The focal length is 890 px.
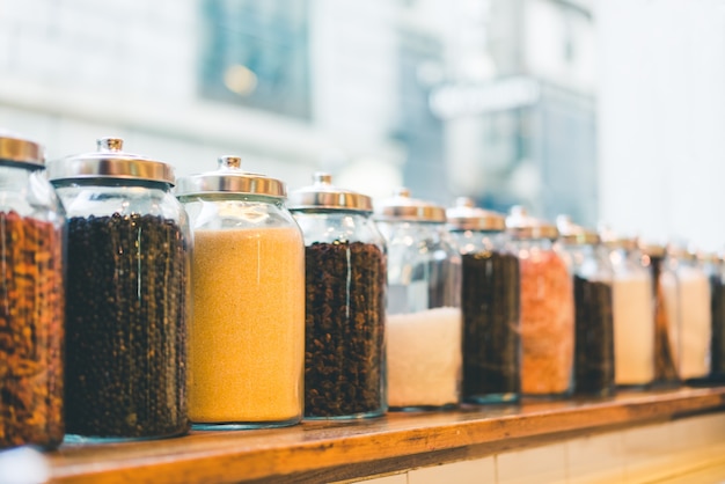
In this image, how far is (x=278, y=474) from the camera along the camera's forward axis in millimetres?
788

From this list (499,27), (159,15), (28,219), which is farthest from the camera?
(499,27)

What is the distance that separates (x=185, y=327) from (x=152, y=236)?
3.8 inches

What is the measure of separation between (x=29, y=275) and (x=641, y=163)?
201 cm

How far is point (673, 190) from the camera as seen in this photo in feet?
7.74

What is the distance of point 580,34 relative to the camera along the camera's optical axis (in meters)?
3.46

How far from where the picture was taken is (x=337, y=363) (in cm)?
101

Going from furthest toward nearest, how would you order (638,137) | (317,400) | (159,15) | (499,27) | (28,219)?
(499,27) → (159,15) → (638,137) → (317,400) → (28,219)

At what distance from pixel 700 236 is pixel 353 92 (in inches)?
66.2

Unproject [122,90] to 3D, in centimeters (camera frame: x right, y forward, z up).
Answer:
(-74, 273, 47)

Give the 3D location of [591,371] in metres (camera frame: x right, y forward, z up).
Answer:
(0.37, 1.45, -0.21)

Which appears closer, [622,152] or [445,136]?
[622,152]

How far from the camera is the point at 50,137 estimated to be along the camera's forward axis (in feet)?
8.63

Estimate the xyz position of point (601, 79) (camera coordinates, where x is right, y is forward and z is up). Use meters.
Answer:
(0.68, 2.52, 0.46)

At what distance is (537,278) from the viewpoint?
136cm

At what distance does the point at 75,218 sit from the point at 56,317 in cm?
11

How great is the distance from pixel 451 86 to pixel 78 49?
156cm

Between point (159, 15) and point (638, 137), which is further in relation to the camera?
point (159, 15)

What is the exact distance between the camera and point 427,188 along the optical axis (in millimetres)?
3973

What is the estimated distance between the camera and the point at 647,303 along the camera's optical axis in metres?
1.60

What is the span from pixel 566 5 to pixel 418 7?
0.79 meters

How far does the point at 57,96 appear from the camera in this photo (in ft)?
8.45
